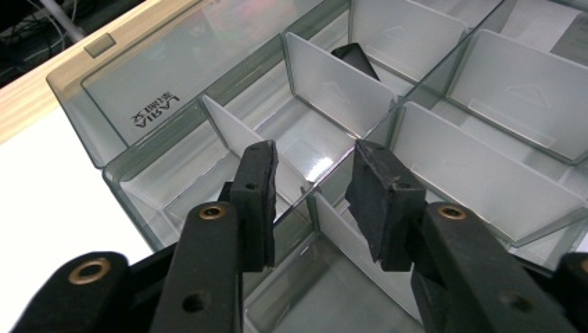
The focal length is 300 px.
- In three-dimensional space, how far apart are the spot at x=17, y=308 and the organizer box seen at x=118, y=179?
- approximately 3.5 inches
- I want to know how far the spot at x=31, y=271 is from the spot at x=266, y=85.
- approximately 6.0 inches
- What's the distance to the organizer box seen at x=118, y=179 from the camera position?
- approximately 4.2 inches
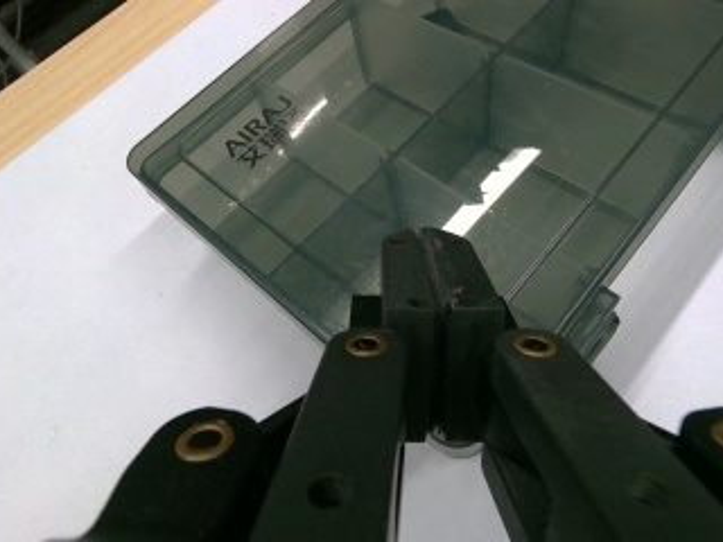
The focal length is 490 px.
- In three-dimensional space, how far apart are the box seen at x=498, y=125 and the spot at x=73, y=107?
- approximately 9.7 inches
- I want to know how far the spot at x=166, y=84 is from the spot at x=89, y=195.
- approximately 2.7 inches
- What's the distance to the spot at x=715, y=344 from the camera position?
- approximately 5.3 inches
